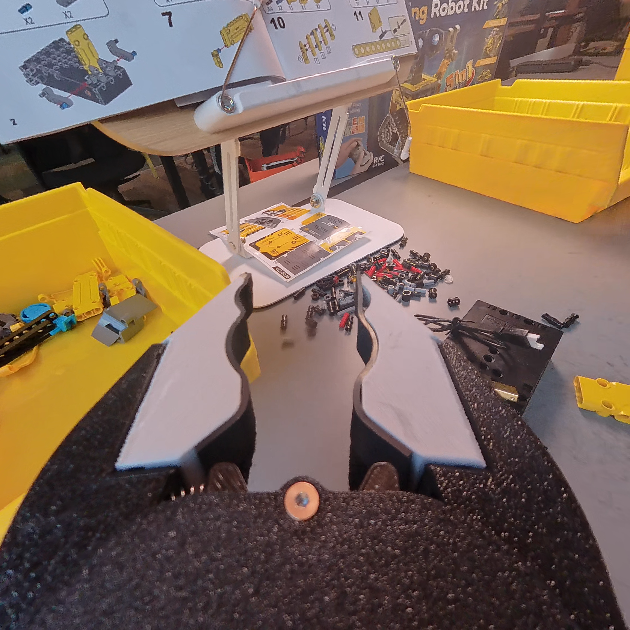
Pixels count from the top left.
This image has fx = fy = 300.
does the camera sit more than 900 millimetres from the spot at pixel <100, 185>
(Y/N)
Y
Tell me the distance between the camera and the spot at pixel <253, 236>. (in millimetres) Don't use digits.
Three hundred eighty-one millimetres
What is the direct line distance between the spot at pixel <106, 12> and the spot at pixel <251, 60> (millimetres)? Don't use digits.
Seventy-nine millimetres
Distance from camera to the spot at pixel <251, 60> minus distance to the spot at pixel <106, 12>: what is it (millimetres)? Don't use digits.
Thirty-eight millimetres
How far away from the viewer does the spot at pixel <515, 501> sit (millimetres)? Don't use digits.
Fifty-seven millimetres
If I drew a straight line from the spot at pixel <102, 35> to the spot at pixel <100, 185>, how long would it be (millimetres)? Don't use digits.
Two thousand ninety-five millimetres
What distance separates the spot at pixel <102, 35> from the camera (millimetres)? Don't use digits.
One hundred fifty-seven millimetres
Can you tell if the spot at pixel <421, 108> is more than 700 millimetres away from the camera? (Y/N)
N
